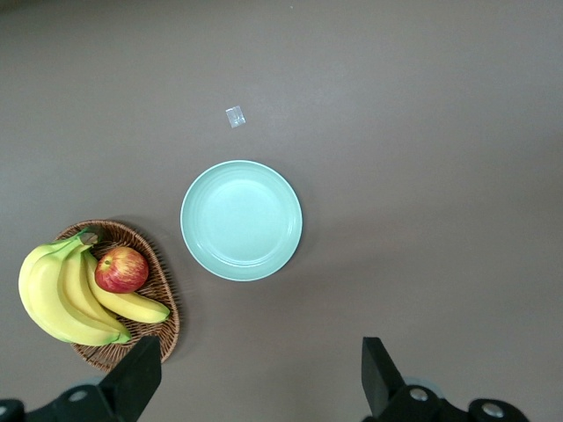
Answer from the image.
Panning which way, right or left, would carry the basket at (106, 356) out of view before it ever reaches the centre?
Answer: right
If a hook dragged the basket at (106, 356) horizontally until it lined up with the picture's centre, would it move right or left?
Answer: right
